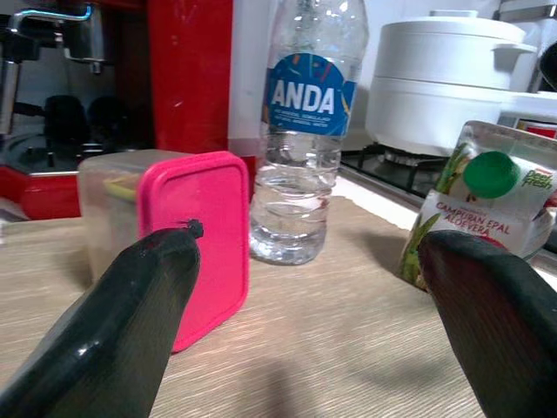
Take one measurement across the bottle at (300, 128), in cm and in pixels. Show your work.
Actual size: about 5.0 cm
Endpoints: (265, 124), (344, 135)
Apparent size = sqrt((344 - 265)^2 + (135 - 124)^2) = 80 px
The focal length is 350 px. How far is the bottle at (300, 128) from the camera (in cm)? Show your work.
Distance = focal length * actual size / apparent size = 350 * 5.0 / 80 = 21.9 cm
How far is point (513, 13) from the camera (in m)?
0.710
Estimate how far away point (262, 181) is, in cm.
23.9
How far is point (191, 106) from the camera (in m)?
0.277
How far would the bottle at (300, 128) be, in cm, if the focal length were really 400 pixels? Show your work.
Distance = focal length * actual size / apparent size = 400 * 5.0 / 80 = 25.0 cm
